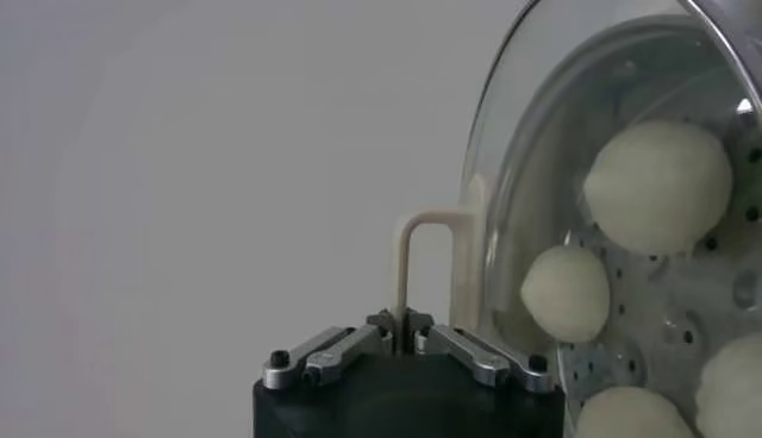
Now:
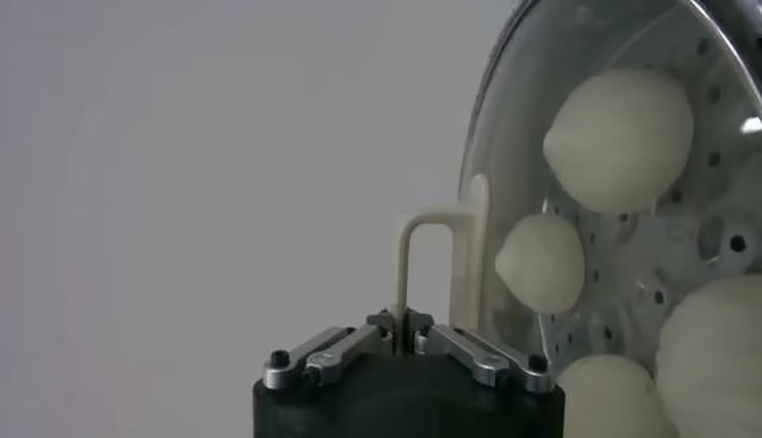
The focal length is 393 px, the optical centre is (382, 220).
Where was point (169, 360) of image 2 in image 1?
[178, 362]
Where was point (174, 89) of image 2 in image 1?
[205, 96]
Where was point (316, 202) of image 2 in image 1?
[336, 215]
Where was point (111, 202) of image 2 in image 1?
[133, 202]
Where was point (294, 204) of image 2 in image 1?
[315, 215]
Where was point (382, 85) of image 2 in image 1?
[409, 105]
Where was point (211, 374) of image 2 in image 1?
[219, 378]
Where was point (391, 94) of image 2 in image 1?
[416, 115]
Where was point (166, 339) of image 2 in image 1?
[176, 341]
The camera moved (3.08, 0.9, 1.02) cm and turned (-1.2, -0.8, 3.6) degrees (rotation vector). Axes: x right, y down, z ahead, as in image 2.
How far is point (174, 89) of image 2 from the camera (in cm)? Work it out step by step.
Match in image 1: (205, 96)
Lens distortion: small
Corrected for the turn = (205, 96) rotated by (1.2, 0.8, -3.6) degrees = (203, 99)
Disparity in x = 203 - 174 = 29 px
Pixels from centre = 203 - 382 = -179 px
Depth = (focal length × move right - pixels from centre × move ahead) / disparity = (393 × 3.08 - (-179) × 1.02) / 29 = (1210.44 - (-182.58)) / 29 = 1393.02 / 29 = 48.0 cm
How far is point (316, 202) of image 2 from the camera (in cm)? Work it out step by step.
Match in image 1: (336, 215)
Lens distortion: small
Corrected for the turn = (336, 215) rotated by (1.2, 0.8, -3.6) degrees = (341, 210)
Disparity in x = 341 - 316 = 25 px
Pixels from centre = 341 - 382 = -41 px
Depth = (focal length × move right - pixels from centre × move ahead) / disparity = (393 × 3.08 - (-41) × 1.02) / 25 = (1210.44 - (-41.82)) / 25 = 1252.26 / 25 = 50.1 cm
